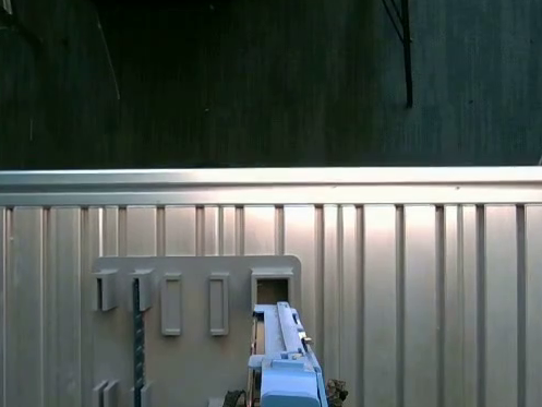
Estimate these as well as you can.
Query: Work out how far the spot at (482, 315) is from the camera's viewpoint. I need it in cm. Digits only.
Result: 42.1
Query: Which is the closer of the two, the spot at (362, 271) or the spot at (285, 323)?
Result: spot at (285, 323)
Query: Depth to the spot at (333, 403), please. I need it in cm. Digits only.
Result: 14.2
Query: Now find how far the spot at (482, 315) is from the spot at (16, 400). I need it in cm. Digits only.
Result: 47.3
